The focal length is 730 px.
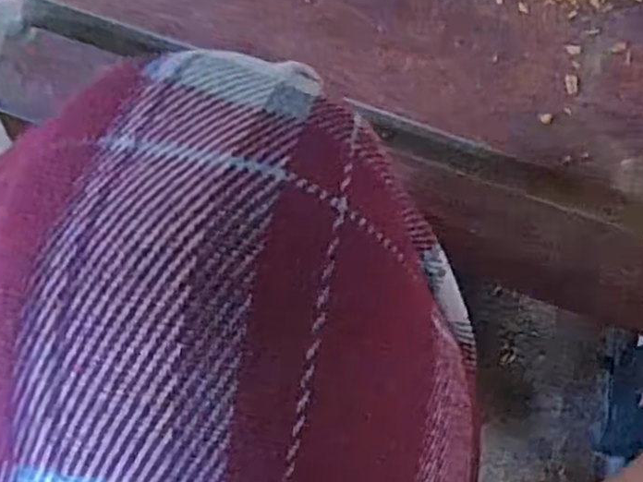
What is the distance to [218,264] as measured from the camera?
0.436 feet

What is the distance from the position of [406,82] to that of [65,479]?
12.91 inches

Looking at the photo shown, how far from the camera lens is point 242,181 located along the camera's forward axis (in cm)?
14.0

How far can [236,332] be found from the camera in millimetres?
133

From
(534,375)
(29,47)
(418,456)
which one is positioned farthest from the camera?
(534,375)

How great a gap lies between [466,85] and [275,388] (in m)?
0.321

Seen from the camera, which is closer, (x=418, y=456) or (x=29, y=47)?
(x=418, y=456)

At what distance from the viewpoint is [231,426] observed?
135 mm

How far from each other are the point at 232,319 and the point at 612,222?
0.329 metres

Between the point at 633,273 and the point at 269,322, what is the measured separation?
327 millimetres

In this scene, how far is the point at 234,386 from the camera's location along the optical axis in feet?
0.438

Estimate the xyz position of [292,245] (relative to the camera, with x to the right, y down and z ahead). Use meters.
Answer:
(-0.005, 0.001, 0.137)

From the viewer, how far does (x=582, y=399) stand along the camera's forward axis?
0.576 metres

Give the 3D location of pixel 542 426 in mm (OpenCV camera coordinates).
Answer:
(185, 155, 586)

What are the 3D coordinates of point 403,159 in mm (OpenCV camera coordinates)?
(47, -45, 412)

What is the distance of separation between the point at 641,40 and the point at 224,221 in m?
0.349

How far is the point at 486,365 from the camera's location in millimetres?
594

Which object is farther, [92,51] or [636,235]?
[92,51]

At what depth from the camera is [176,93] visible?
159 mm

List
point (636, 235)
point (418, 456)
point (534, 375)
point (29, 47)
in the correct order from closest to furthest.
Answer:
point (418, 456) → point (636, 235) → point (29, 47) → point (534, 375)

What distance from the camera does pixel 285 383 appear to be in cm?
13.5

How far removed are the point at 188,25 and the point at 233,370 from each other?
361mm

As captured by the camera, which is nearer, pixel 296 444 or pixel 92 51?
pixel 296 444
